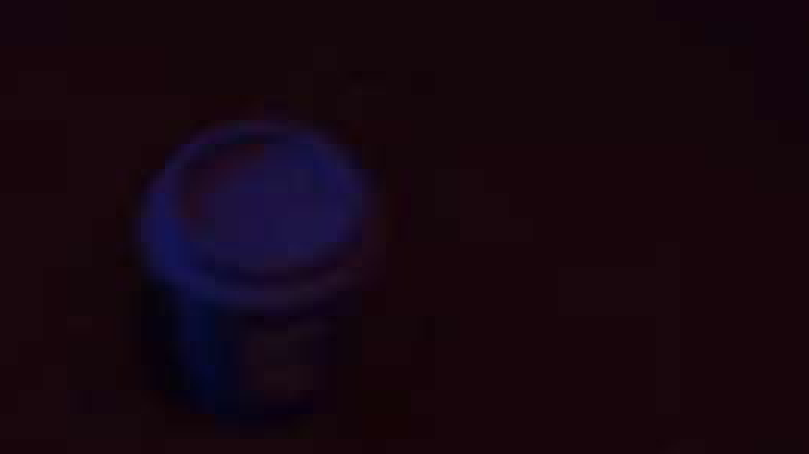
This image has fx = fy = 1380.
What's the physical length of the dark-blue round-rimmed capsule at pixel 258,216? Use cm. Return JSON.

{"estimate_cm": 4.8}

Is the dark-blue round-rimmed capsule at pixel 258,216's width under 5.9 cm? Return JSON.

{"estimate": true}

How much distance separates the camera from the dark-blue round-rimmed capsule at pixel 258,216? Use cm. Return JSON.

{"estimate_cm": 20.0}

